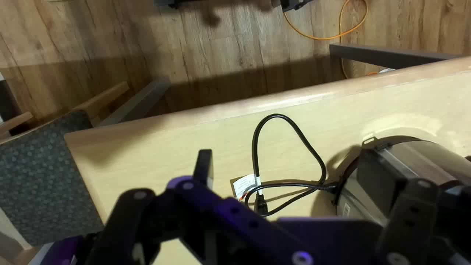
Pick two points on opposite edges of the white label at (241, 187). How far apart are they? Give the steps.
Physical span ≈ 4.8 cm
Opposite edges: (234, 190), (256, 184)
Span in the image = √((256 - 234)² + (190 - 184)²) = 23 px
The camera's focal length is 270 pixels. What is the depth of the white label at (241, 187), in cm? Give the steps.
Distance = focal length · physical span / span in the image = 270 · 4.8 / 23 = 56.3 cm
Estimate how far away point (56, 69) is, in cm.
126.5
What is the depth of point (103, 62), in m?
1.26
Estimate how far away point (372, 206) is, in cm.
47.9
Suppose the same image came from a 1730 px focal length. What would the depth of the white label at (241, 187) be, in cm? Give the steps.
Distance = focal length · physical span / span in the image = 1730 · 4.8 / 23 = 361.0 cm
